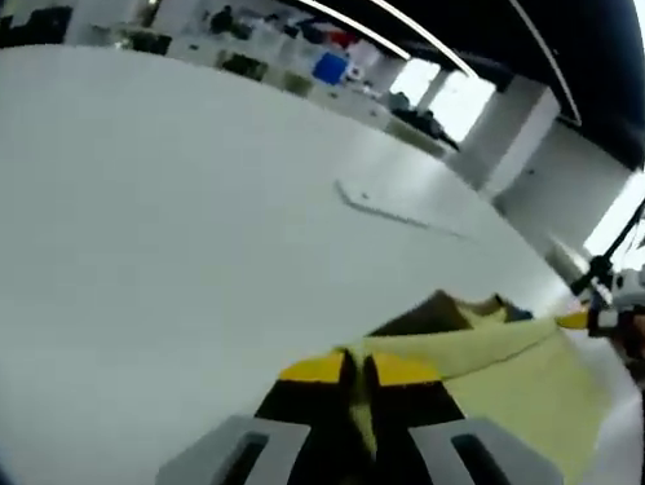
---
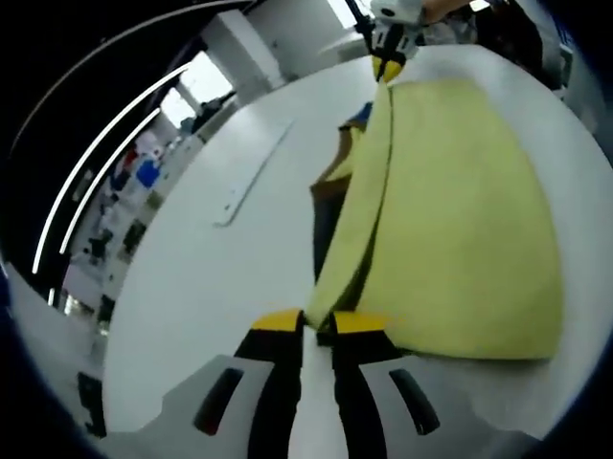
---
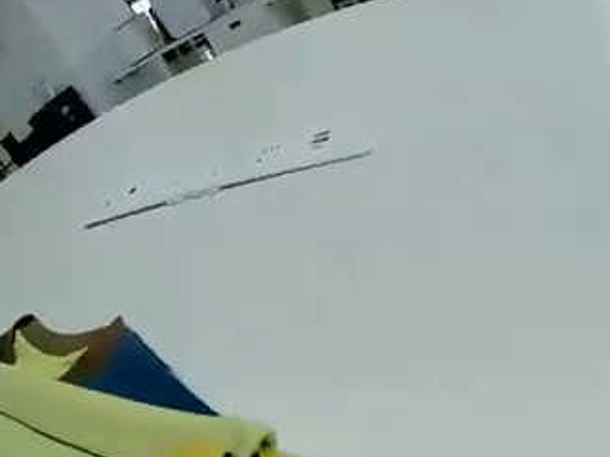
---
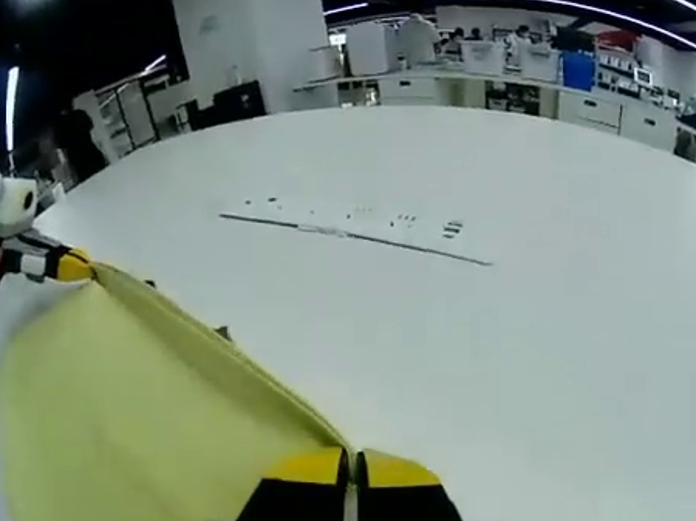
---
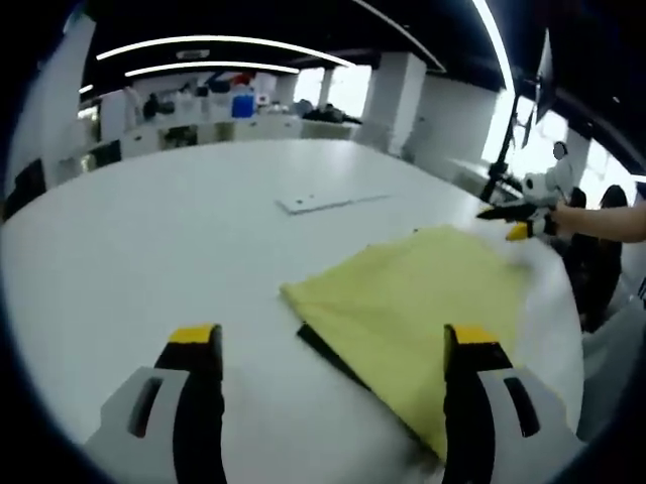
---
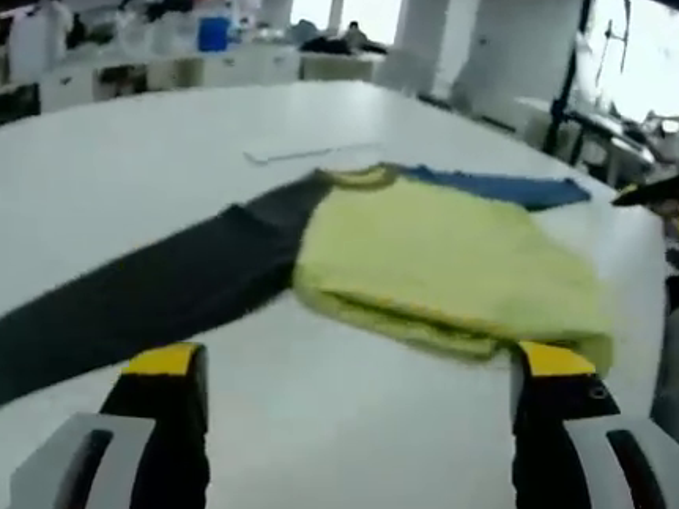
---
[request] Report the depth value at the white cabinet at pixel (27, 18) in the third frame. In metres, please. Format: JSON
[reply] {"estimate_m": 1.863}
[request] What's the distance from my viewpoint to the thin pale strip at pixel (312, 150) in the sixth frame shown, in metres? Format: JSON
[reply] {"estimate_m": 0.533}
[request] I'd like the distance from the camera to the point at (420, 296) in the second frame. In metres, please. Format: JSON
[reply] {"estimate_m": 0.104}
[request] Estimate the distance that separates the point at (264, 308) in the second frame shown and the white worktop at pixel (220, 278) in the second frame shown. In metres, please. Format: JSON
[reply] {"estimate_m": 0.081}
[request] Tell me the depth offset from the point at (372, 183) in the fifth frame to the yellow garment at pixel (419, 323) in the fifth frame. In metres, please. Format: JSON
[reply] {"estimate_m": -0.341}
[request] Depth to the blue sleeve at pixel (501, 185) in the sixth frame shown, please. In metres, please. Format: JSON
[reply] {"estimate_m": 0.512}
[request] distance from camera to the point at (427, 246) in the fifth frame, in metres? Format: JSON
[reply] {"estimate_m": 0.303}
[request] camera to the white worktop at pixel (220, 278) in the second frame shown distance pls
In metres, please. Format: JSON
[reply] {"estimate_m": 0.209}
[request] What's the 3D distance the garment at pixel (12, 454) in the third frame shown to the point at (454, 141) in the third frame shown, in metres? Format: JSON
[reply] {"estimate_m": 0.307}
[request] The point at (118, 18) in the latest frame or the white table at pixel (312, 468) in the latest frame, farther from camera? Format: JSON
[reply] {"estimate": "point at (118, 18) in the latest frame"}
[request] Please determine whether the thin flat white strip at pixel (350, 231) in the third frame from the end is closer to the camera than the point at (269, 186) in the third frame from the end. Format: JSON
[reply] {"estimate": true}
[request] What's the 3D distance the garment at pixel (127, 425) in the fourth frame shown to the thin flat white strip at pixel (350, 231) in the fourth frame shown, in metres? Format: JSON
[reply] {"estimate_m": 0.221}
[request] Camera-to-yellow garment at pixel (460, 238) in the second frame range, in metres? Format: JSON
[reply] {"estimate_m": 0.110}
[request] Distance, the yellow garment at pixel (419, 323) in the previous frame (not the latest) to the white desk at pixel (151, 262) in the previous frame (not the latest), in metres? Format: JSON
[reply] {"estimate_m": 0.292}
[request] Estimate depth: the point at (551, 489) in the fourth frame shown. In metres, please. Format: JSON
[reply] {"estimate_m": 0.089}
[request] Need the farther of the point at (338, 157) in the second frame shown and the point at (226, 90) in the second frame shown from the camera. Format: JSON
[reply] {"estimate": "point at (226, 90) in the second frame shown"}
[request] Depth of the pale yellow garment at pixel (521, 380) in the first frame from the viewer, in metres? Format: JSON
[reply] {"estimate_m": 0.160}
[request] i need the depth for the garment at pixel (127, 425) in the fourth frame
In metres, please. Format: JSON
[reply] {"estimate_m": 0.130}
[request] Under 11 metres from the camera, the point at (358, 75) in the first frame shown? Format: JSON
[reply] {"estimate": true}
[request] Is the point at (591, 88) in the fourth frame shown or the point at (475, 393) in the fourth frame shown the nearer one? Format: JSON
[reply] {"estimate": "point at (475, 393) in the fourth frame shown"}
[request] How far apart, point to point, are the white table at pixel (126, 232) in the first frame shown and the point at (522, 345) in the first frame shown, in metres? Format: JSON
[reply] {"estimate_m": 0.331}
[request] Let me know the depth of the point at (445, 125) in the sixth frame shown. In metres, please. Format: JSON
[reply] {"estimate_m": 0.805}
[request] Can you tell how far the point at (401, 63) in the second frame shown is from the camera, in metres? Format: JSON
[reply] {"estimate_m": 0.226}
